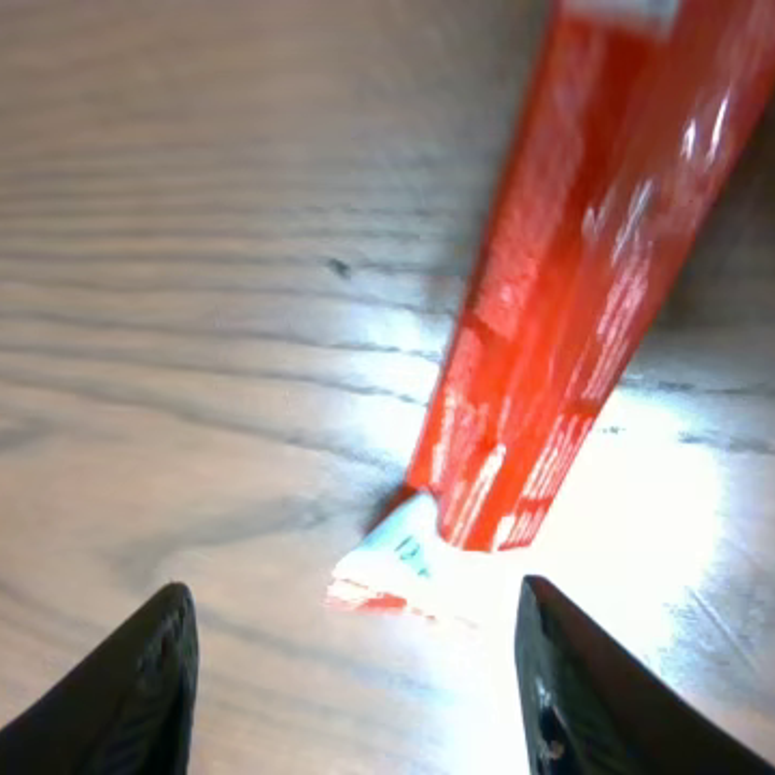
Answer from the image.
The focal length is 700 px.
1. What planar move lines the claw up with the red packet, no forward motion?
Right: 0.04m, up: 0.07m
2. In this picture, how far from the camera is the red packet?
About 0.08m
